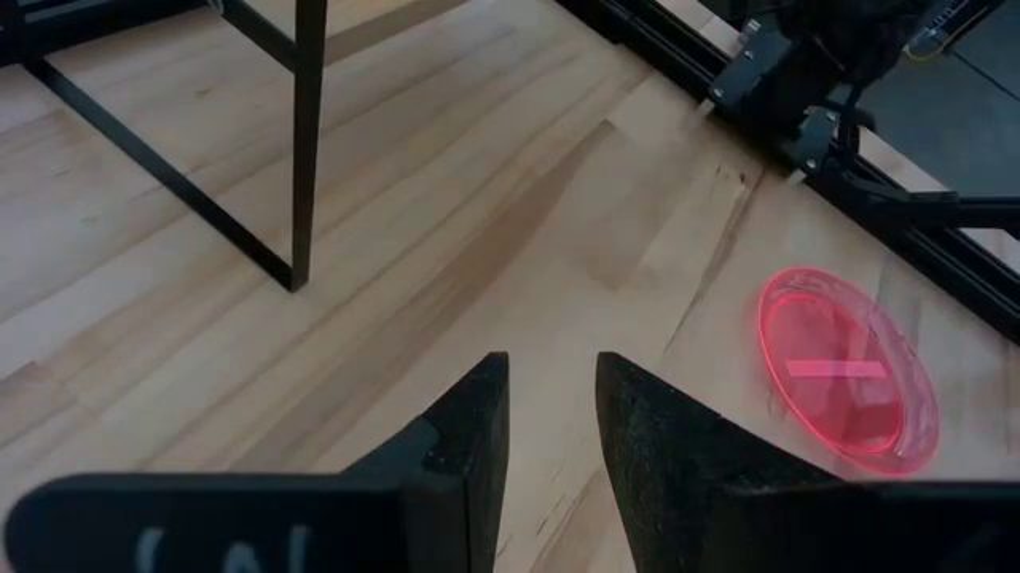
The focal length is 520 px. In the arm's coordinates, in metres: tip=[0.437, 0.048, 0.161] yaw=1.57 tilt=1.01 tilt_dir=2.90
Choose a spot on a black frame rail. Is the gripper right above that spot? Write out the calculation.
Black frame rail: pixel (54, 29)
Where the gripper would land: (408, 529)
Error right in the image ≈ -0.234 m
Error up in the image ≈ 0.237 m
Image right, in the arm's axes = (cos(yaw), sin(yaw)) = (cos(1.57), sin(1.57)) = (0.001, 1.000)
Image up, in the arm's axes = (-sin(yaw), cos(yaw)) = (-1.000, 0.001)
Move = error right × image right + error up × image up = -0.234 × (0.001, 1.000) + 0.237 × (-1.000, 0.001) = (-0.237, -0.234) m
Target = tip + move = (0.437, 0.048) + (-0.237, -0.234) = (0.200, -0.186) m
Length of the move = √((-0.237)² + (-0.234)²) = 0.333 m
Lined up (within 0.02 m)? 0.333 ≥ 0.02, so no
